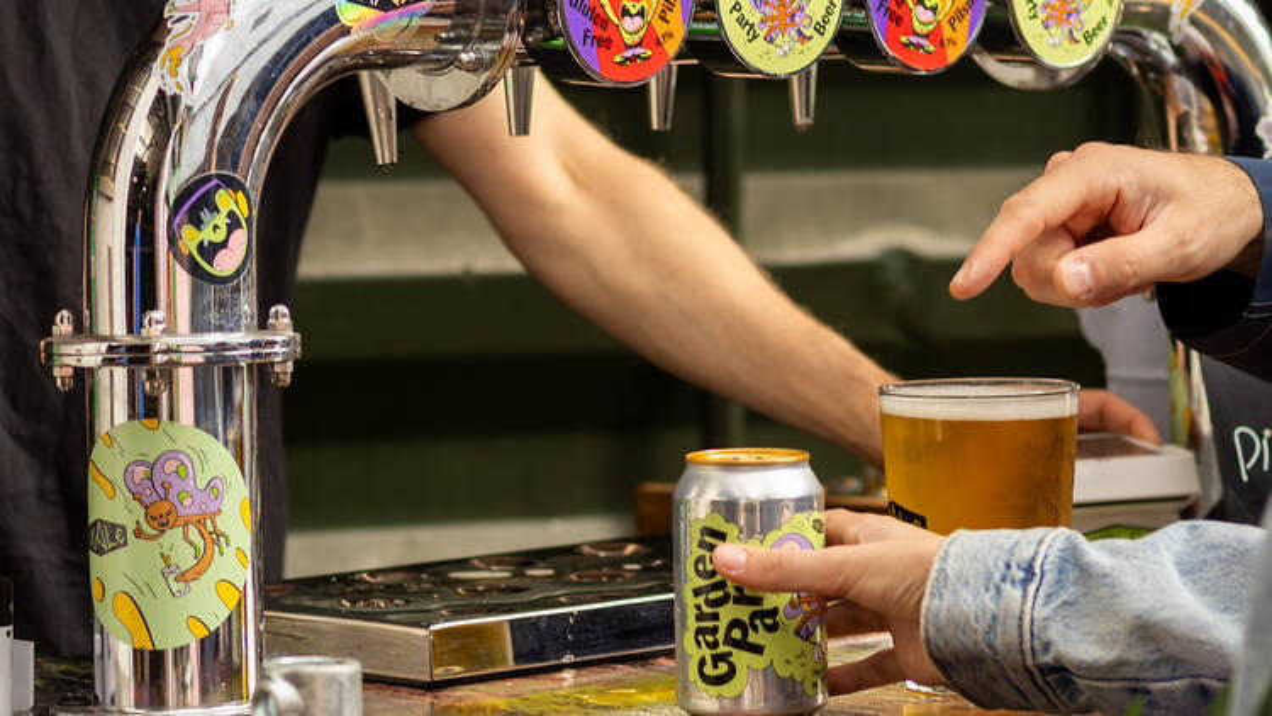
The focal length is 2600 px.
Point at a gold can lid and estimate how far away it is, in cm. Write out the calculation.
Pixel: (748, 457)
Opposite edges: (686, 457), (808, 455)
Size in the image = √((808 − 686)² + (457 − 455)²) = 122 px
Real size ≈ 5.4 cm
Depth = focal length × real size / size in the image = 2600 × 5.4 / 122 = 115.1 cm
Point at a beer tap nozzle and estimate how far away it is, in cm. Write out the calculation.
Pixel: (380, 116)
Opposite edges: (372, 70), (389, 170)
Size in the image = √((389 − 372)² + (170 − 70)²) = 101 px
Real size ≈ 5.3 cm
Depth = focal length × real size / size in the image = 2600 × 5.3 / 101 = 136.4 cm
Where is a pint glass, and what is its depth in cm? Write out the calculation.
Pixel: (979, 452)
Opposite edges: (884, 450), (1074, 453)
Size in the image = √((1074 − 884)² + (453 − 450)²) = 190 px
Real size ≈ 8.7 cm
Depth = focal length × real size / size in the image = 2600 × 8.7 / 190 = 119.1 cm
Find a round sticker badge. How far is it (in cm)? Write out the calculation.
Pixel: (165, 533)
Opposite edges: (161, 421), (170, 647)
Size in the image = √((170 − 161)² + (647 − 421)²) = 226 px
Real size ≈ 9.9 cm
Depth = focal length × real size / size in the image = 2600 × 9.9 / 226 = 113.9 cm
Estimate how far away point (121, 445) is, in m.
1.14
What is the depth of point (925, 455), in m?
1.20
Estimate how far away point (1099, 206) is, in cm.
128.2
